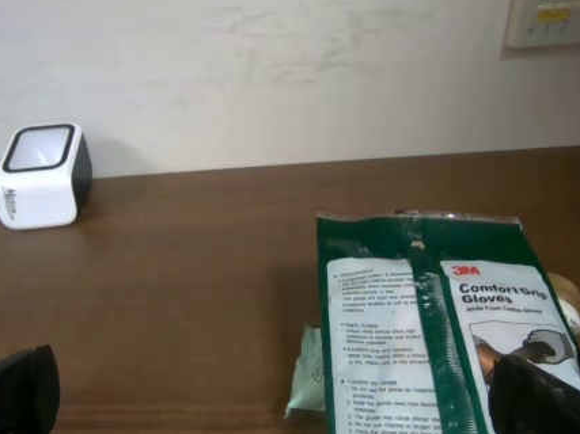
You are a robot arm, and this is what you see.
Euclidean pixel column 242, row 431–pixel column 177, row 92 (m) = 0.436
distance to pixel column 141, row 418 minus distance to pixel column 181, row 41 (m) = -0.258
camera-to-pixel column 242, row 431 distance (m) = 0.270
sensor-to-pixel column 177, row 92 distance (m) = 0.568
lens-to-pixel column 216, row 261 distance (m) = 0.429
